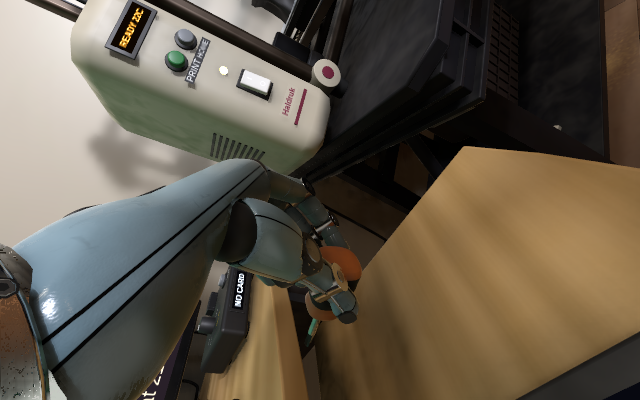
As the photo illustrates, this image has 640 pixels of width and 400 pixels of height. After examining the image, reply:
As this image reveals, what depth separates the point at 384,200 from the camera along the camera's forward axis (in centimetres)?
77.8

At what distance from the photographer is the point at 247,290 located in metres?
0.434

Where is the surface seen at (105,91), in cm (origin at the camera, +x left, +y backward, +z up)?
(23.8, -30.5, 12.0)

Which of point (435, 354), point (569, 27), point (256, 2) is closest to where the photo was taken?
point (435, 354)

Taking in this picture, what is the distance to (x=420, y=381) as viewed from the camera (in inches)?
9.36

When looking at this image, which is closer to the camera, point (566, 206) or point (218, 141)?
point (566, 206)

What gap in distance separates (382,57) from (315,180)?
11.95 inches

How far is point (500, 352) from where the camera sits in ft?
0.619

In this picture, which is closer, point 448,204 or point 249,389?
point 448,204

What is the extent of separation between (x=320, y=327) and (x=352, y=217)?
466 millimetres

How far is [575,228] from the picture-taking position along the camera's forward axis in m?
0.172

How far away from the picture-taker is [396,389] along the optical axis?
258 mm

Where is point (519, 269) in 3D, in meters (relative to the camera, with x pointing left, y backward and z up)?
(-0.141, -0.194, -0.049)

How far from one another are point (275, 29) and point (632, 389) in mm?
975

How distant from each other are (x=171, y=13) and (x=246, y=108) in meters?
0.147

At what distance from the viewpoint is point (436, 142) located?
2.796ft

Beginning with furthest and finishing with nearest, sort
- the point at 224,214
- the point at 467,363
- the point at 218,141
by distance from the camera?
the point at 218,141
the point at 467,363
the point at 224,214

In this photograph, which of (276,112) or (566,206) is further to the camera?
(276,112)

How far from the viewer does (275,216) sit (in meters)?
0.116

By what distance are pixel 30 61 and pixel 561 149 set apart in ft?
3.348

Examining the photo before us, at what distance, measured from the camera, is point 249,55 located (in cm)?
32.8

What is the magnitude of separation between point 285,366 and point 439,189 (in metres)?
0.233

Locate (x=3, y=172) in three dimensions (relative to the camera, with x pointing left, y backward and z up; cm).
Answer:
(62.8, -54.5, 5.5)
